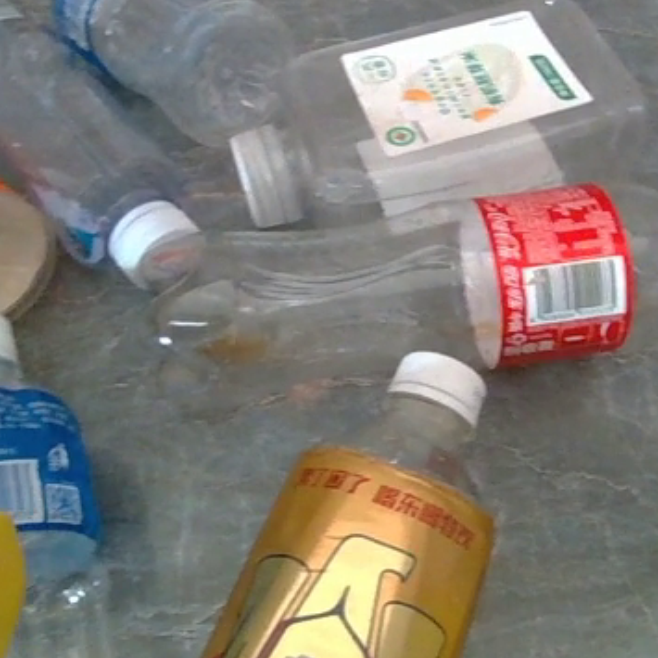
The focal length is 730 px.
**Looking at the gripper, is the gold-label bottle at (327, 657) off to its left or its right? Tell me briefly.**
Aligning the TCP with the gold-label bottle at (327, 657) requires a shift to the left.

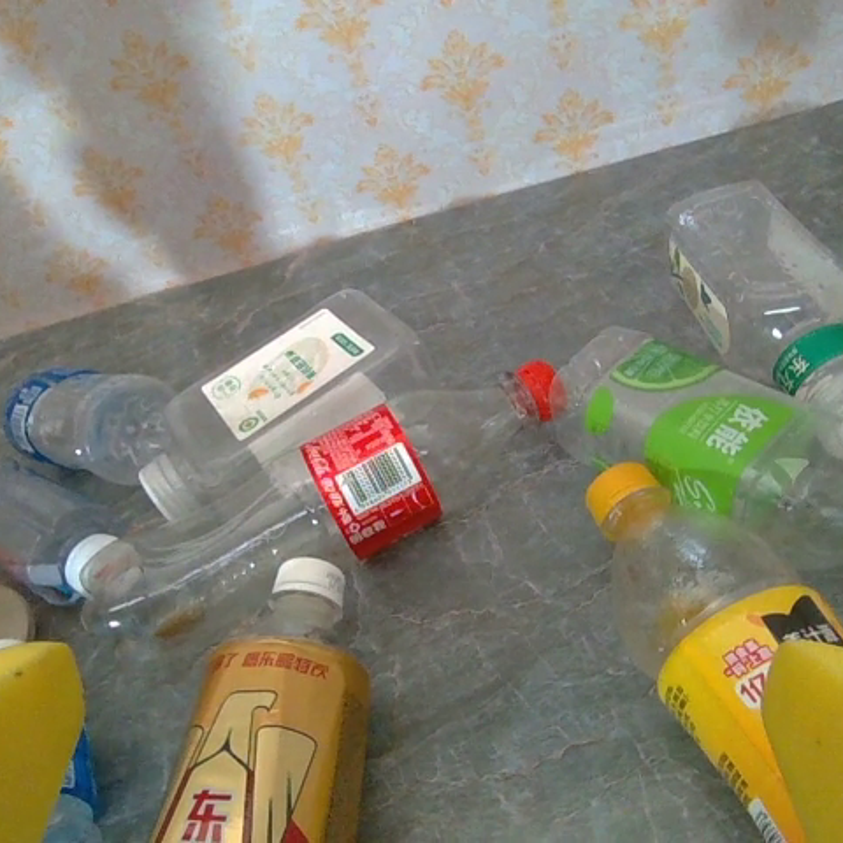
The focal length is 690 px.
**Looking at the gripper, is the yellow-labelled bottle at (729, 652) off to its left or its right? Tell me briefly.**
Aligning the TCP with the yellow-labelled bottle at (729, 652) requires a shift to the right.

